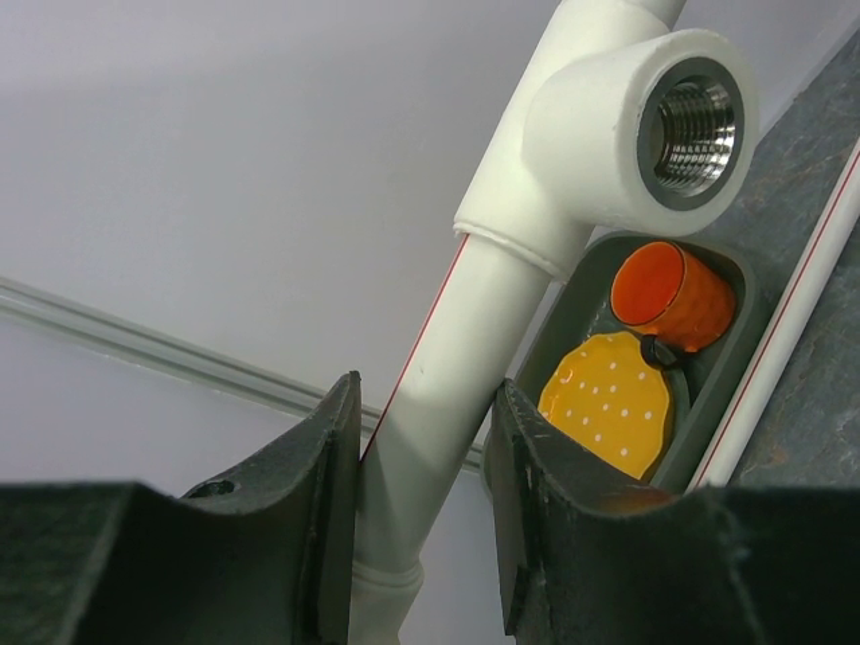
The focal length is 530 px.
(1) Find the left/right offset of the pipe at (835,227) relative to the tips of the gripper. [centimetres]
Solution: 33.2 cm right
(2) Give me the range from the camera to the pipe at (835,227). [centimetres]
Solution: about 43.3 cm
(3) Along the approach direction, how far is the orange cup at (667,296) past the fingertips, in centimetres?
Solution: about 24.4 cm
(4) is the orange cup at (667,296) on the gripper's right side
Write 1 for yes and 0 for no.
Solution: 1
